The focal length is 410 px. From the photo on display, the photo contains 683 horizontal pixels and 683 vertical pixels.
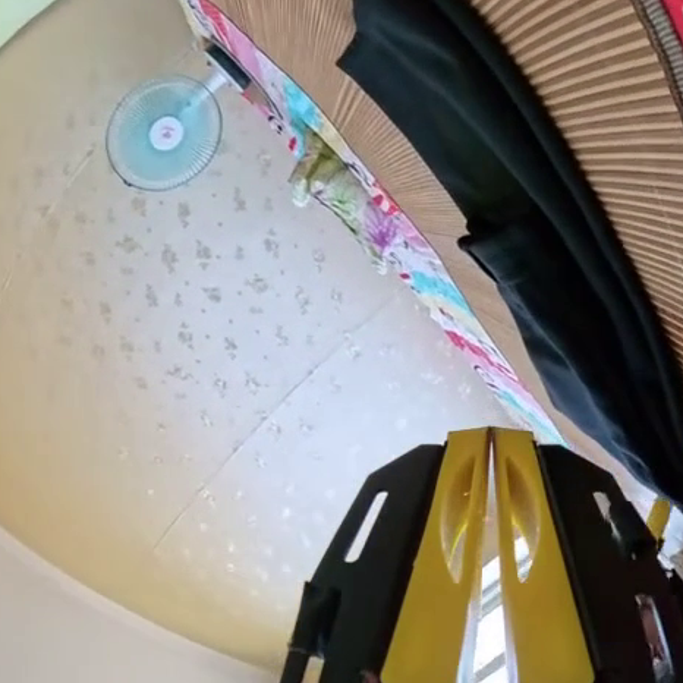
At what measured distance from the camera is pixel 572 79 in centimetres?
16.6

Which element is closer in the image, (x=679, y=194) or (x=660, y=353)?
(x=679, y=194)

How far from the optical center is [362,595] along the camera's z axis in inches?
2.61

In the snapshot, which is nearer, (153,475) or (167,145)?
(167,145)

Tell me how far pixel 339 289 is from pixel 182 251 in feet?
1.91

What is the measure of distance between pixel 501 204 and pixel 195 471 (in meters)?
1.70

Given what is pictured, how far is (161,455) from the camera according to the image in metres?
1.68

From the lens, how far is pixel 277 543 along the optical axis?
1833 millimetres

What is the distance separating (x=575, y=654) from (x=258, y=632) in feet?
8.57

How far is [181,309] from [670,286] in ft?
5.08

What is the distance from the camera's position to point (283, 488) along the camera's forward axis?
1754mm

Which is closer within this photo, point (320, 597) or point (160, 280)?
point (320, 597)

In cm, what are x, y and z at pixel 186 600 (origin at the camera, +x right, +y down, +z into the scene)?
(-93.6, 128.8, 192.0)

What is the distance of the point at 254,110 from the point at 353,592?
5.070 feet

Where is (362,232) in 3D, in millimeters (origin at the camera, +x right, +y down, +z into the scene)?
(44, -282, 1078)

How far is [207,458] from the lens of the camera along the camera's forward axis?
1.69 meters

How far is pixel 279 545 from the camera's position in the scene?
1.84 meters

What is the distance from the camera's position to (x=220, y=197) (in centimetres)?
142.5

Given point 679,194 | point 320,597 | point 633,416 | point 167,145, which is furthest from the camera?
point 167,145

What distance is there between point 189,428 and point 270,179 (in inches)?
38.45

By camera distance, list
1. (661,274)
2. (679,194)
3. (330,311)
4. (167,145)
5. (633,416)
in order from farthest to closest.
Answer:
(330,311) → (167,145) → (633,416) → (661,274) → (679,194)

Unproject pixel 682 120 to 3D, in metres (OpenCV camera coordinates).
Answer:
(0.120, -0.099, 0.115)

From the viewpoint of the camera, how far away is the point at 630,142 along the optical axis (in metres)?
0.15
